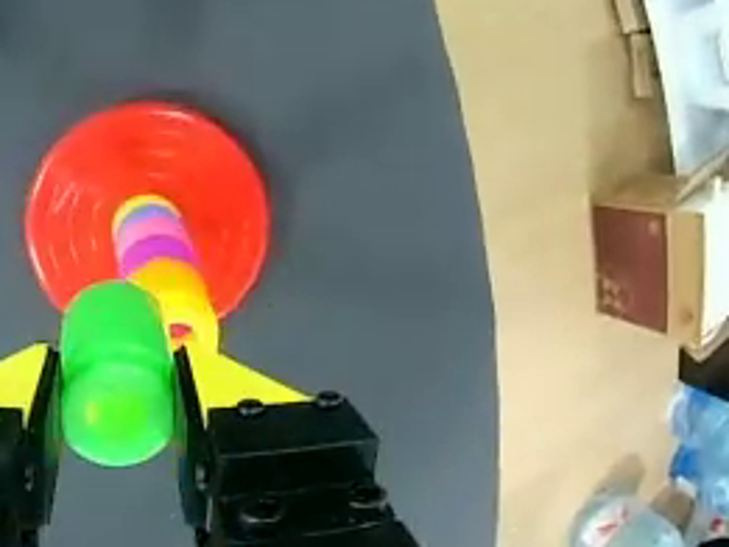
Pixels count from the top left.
For this photo, is the spot at (400, 500) or the spot at (333, 286) closer to the camera? -> spot at (333, 286)
distance from the spot at (599, 227) to the spot at (400, 500) in m? -> 1.20
Seen from the camera, which is farther off, the spot at (596, 51) or the spot at (537, 447)? -> spot at (537, 447)
In this picture, how far from the camera is the spot at (590, 26) in m? -> 1.43
depth of the spot at (554, 168)
Measure in m. -> 1.46
How far back from the lens is the spot at (599, 227) in m? -> 1.53
